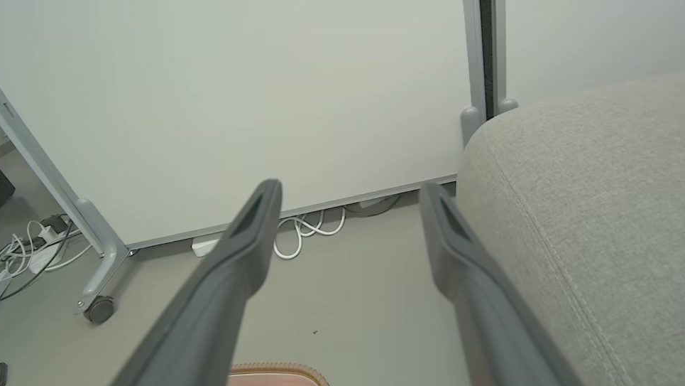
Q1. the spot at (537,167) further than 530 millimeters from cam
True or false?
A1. false

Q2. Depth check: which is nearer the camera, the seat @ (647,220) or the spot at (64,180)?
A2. The seat @ (647,220).

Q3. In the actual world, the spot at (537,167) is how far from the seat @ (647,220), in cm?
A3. They're about 11.1 centimeters apart.

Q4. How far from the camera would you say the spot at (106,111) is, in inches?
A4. It's 28.5 inches away.

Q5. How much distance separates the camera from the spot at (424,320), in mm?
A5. Somewhere near 623 millimeters.

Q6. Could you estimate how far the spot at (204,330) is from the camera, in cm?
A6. It's 6.6 centimeters away.

